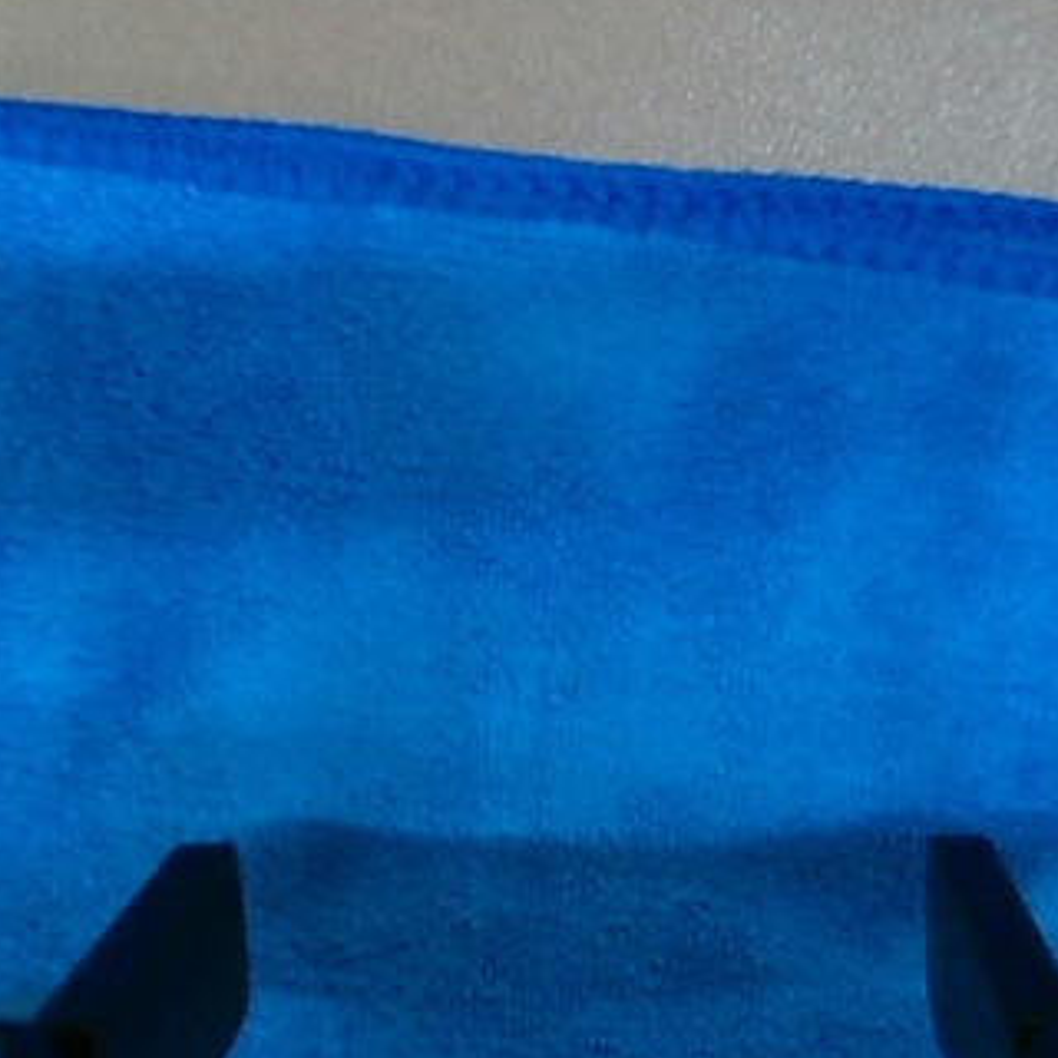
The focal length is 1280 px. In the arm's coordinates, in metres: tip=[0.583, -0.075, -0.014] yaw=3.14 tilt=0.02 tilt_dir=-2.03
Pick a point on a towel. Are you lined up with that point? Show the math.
Towel: pixel (570, 553)
Where the gripper would land: (585, 874)
Error right in the picture ≈ -0.001 m
Error up in the picture ≈ 0.044 m
Picture right, in the arm's axes = (cos(yaw), sin(yaw)) = (cos(3.14), sin(3.14)) = (-1.000, 0.002)
Picture up, in the arm's axes = (-sin(yaw), cos(yaw)) = (-0.002, -1.000)
Move = error right × picture right + error up × picture up = -0.001 × (-1.000, 0.002) + 0.044 × (-0.002, -1.000) = (0.001, -0.044) m
Goal = tip + move = (0.583, -0.075) + (0.001, -0.044) = (0.584, -0.119) m
Length of the move = √(0.001² + (-0.044)²) = 0.044 m
Lined up (within 0.02 m)? 0.044 ≥ 0.02, so no
